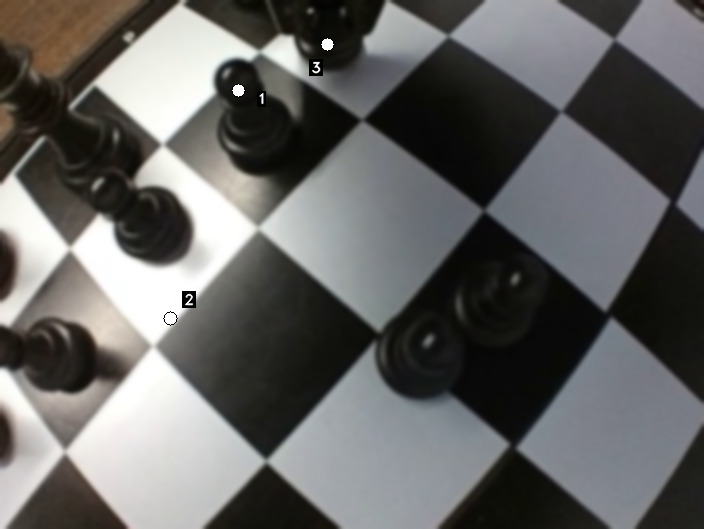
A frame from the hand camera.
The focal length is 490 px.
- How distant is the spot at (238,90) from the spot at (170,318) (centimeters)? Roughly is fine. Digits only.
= 5
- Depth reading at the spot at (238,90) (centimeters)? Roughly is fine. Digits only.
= 8
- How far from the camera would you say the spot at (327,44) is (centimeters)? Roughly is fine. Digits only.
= 10
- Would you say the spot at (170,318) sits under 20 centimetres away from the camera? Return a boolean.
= True
